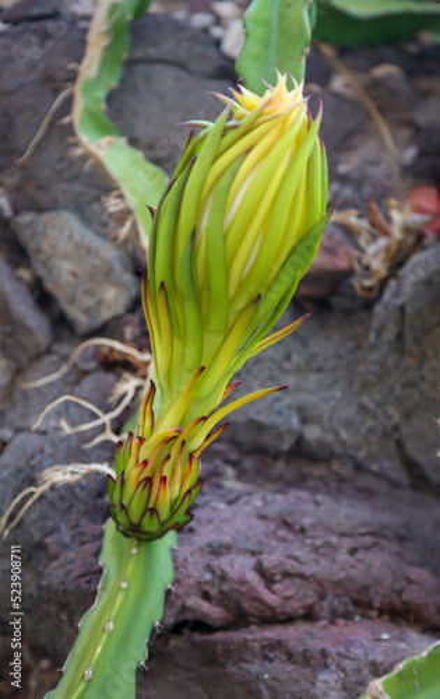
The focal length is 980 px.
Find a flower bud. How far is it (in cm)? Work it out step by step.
Pixel: (218, 290)
Edge pixels: (138, 537), (285, 80)
Span in the image = √((285 − 138)² + (537 − 80)²) = 480 px
Real span ≈ 21.9 cm
Distance = focal length × real span ÷ span in the image = 980 × 21.9 ÷ 480 = 44.7 cm
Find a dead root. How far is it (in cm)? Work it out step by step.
Pixel: (95, 341)
Edge pixels: (21, 385), (150, 352)
Span in the image = √((150 − 21)² + (385 − 352)²) = 133 px
Real span ≈ 8.5 cm
Distance = focal length × real span ÷ span in the image = 980 × 8.5 ÷ 133 = 62.6 cm
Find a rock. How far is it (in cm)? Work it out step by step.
Pixel: (77, 267)
Edge pixels: (27, 213), (119, 313)
Span in the image = √((119 − 27)² + (313 − 213)²) = 136 px
Real span ≈ 9.8 cm
Distance = focal length × real span ÷ span in the image = 980 × 9.8 ÷ 136 = 70.6 cm
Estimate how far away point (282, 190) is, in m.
0.43
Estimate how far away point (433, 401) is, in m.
0.63
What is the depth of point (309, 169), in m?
0.44
